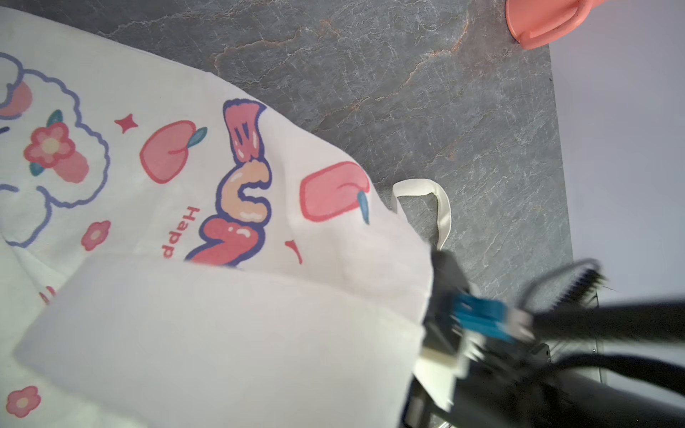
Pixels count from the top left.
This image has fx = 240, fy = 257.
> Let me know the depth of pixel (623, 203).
About 18.9 inches
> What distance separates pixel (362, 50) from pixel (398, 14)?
About 3.3 inches
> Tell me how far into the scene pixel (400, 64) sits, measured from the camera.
About 13.8 inches
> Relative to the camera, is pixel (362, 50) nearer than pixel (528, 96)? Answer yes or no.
Yes
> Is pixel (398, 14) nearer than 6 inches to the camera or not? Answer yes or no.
No
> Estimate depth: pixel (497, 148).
About 17.3 inches
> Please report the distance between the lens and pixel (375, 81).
About 13.2 inches
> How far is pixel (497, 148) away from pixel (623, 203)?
About 11.7 inches
